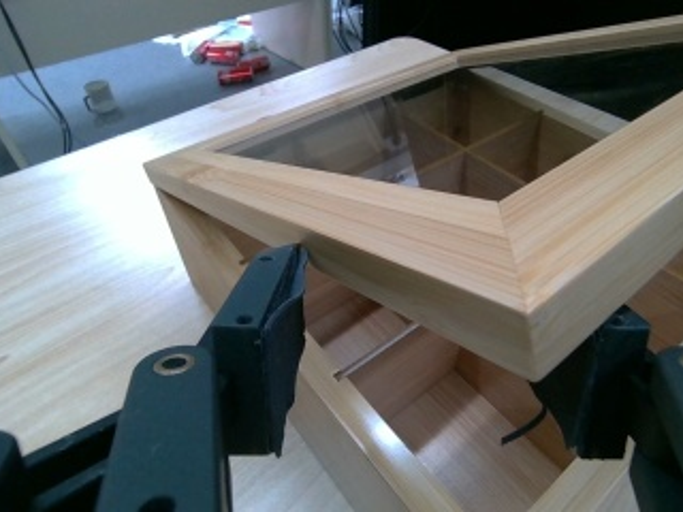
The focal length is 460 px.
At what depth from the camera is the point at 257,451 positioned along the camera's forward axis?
77 mm

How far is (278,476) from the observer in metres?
0.209

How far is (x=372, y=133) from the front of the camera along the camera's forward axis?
0.293 meters

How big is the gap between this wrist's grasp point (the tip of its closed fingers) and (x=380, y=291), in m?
0.019

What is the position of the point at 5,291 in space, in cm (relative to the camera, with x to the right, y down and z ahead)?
(-20.7, 2.2, 29.3)

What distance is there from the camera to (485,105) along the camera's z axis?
0.313 metres

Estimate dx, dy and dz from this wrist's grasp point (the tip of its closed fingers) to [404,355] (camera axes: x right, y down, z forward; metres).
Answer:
(0.009, 0.033, 0.070)

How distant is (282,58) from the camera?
216.4 cm

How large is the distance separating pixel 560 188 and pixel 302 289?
2.16 inches

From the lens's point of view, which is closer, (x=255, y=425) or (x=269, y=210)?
(x=255, y=425)

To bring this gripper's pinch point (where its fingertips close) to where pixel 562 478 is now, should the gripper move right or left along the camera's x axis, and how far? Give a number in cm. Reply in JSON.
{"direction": "right", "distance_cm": 4.9}

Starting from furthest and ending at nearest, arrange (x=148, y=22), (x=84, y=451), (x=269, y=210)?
(x=148, y=22) → (x=269, y=210) → (x=84, y=451)

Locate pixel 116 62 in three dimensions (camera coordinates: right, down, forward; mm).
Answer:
(-1028, -886, 2155)

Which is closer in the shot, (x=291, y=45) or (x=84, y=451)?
(x=84, y=451)

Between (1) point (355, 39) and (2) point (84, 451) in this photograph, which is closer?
(2) point (84, 451)

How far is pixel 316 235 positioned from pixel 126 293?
224 mm

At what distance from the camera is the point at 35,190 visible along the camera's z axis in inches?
14.43

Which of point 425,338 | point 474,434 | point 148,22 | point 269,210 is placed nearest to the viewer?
point 269,210

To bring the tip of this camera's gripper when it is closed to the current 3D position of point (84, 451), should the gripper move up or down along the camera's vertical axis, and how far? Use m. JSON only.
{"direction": "down", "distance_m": 0.021}

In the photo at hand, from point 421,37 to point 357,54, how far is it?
1.087 meters

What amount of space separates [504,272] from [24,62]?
1616 millimetres

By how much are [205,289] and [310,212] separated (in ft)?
0.515

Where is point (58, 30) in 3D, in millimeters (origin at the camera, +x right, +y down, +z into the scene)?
(-785, -627, 1315)

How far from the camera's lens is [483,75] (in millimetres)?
308

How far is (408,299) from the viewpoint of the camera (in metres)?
0.087

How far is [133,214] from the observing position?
341 millimetres

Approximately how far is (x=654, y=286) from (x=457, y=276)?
0.169 metres
